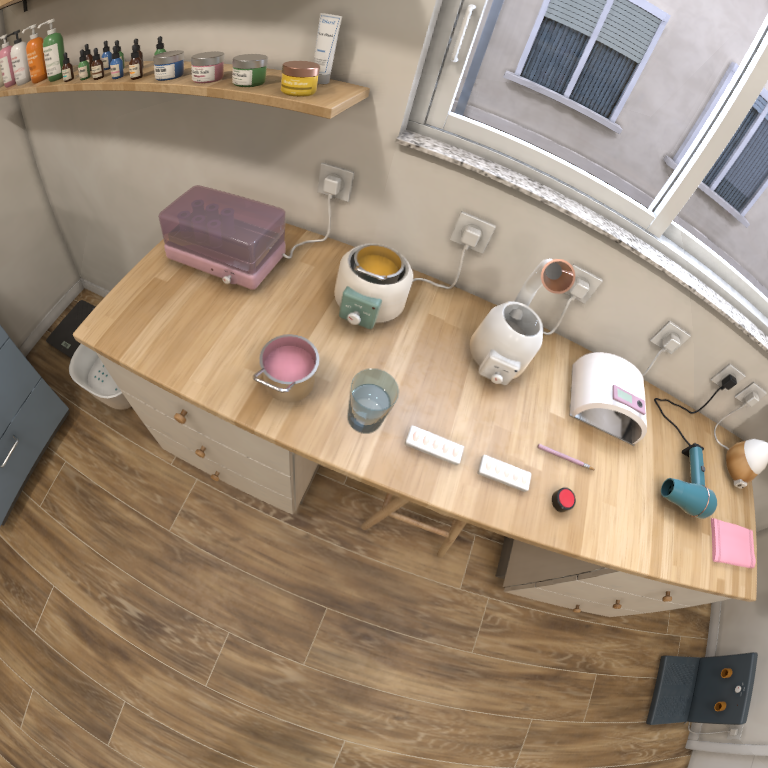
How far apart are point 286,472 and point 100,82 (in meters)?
1.042

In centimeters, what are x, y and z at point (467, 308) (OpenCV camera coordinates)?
(20.5, -18.5, 94.3)

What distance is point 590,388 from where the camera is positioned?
80.7 cm

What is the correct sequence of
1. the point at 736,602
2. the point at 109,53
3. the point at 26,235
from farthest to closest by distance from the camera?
the point at 736,602 > the point at 26,235 > the point at 109,53

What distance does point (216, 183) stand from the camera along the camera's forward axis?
93.8 centimetres

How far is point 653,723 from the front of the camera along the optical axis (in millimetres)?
1022

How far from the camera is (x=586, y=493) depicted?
74.1 cm

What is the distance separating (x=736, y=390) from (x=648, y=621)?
124.1cm

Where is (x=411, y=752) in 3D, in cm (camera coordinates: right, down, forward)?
(9.7, 130.3, 96.5)

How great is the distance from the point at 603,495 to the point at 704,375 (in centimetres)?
51.9

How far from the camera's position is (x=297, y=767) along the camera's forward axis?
87.0 centimetres

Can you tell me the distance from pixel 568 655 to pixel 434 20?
204.4 centimetres

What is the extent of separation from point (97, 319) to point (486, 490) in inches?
35.49

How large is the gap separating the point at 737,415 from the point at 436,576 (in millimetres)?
1203

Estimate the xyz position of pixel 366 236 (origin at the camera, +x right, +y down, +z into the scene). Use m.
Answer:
(-0.044, -0.371, 0.948)

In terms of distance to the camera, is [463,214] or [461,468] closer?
[461,468]

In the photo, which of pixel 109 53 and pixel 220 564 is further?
pixel 220 564

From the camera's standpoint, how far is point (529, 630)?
1.279m

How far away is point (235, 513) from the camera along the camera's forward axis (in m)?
1.320

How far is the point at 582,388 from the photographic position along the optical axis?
82.7 centimetres

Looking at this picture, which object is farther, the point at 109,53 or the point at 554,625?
the point at 554,625

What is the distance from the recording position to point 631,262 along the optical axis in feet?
2.402

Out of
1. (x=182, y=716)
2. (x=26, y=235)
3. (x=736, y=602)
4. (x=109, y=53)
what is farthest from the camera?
(x=736, y=602)
